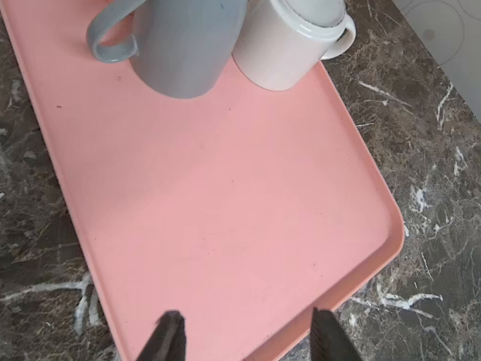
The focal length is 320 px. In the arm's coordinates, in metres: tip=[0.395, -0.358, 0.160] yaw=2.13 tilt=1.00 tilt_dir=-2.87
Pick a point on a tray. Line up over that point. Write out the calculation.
Tray: at (215, 207)
Where the gripper would land: (155, 328)
Gap right in the image ≈ 0.035 m
Gap up in the image ≈ 0.079 m
Image right, in the arm's axes = (cos(yaw), sin(yaw)) = (cos(2.13), sin(2.13)) = (-0.531, 0.848)
Image up, in the arm's axes = (-sin(yaw), cos(yaw)) = (-0.848, -0.531)
Move = gap right · image right + gap up · image up = 0.035 · (-0.531, 0.848) + 0.079 · (-0.848, -0.531) = (-0.086, -0.012) m
Goal = tip + move = (0.395, -0.358) + (-0.086, -0.012) = (0.309, -0.370) m
Length of the move = √((-0.086)² + (-0.012)²) = 0.087 m
Already lined up (within 0.02 m)? 0.087 ≥ 0.02, so no
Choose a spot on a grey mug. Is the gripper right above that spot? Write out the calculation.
Grey mug: at (185, 21)
Where the gripper would land: (155, 328)
Gap right in the image ≈ -0.017 m (measured parallel to the ground, though from here the point appears right of the landing spot)
Gap up in the image ≈ 0.165 m
Image right, in the arm's axes = (cos(yaw), sin(yaw)) = (cos(2.13), sin(2.13)) = (-0.531, 0.848)
Image up, in the arm's axes = (-sin(yaw), cos(yaw)) = (-0.848, -0.531)
Move = gap right · image right + gap up · image up = -0.017 · (-0.531, 0.848) + 0.165 · (-0.848, -0.531) = (-0.131, -0.102) m
Goal = tip + move = (0.395, -0.358) + (-0.131, -0.102) = (0.264, -0.460) m
Length of the move = √((-0.131)² + (-0.102)²) = 0.166 m
Lined up (within 0.02 m)? 0.166 ≥ 0.02, so no
